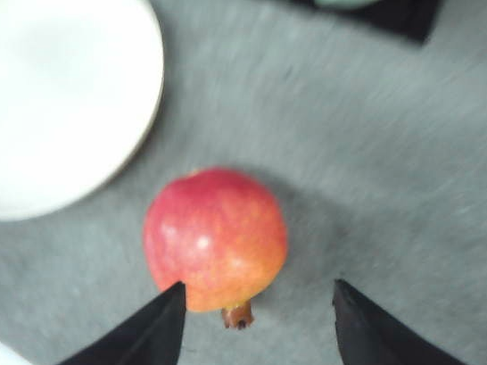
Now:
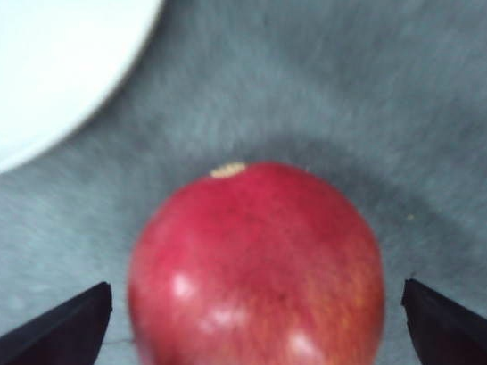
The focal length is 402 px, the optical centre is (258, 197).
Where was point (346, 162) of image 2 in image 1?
[272, 176]
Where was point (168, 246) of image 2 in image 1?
[161, 201]
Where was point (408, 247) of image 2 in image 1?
[316, 221]
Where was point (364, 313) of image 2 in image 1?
[260, 221]
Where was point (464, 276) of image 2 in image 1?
[353, 234]
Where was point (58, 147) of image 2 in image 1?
[103, 192]
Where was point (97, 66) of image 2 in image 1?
[126, 142]
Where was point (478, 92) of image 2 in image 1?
[342, 127]
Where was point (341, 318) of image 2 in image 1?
[245, 219]
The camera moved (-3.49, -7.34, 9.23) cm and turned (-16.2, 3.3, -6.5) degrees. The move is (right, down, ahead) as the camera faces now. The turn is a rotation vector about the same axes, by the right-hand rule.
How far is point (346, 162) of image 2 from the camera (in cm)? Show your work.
Same point in image 1: (272, 176)
Lens distortion: small
With the camera's turn undone = (272, 176) rotated by (16.2, -3.3, 6.5) degrees = (258, 58)
Shift in y = 58 - 162 = -104 px
Pixels from centre = 58 - 197 = -139 px
Depth = (focal length * move down - pixels from centre * move ahead) / shift = (402 * (-7.34) - (-139) * 9.23) / (-104) = (-2950.68 - (-1282.97)) / (-104) = -1667.71 / (-104) = 16.0 cm
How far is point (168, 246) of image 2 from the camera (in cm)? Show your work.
Same point in image 1: (161, 201)
Lens distortion: small
With the camera's turn undone = (161, 201) rotated by (16.2, -3.3, 6.5) degrees = (138, 71)
Shift in y = 71 - 246 = -175 px
Pixels from centre = 71 - 197 = -126 px
Depth = (focal length * move down - pixels from centre * move ahead) / shift = (402 * (-7.34) - (-126) * 9.23) / (-175) = (-2950.68 - (-1162.98)) / (-175) = -1787.7 / (-175) = 10.2 cm
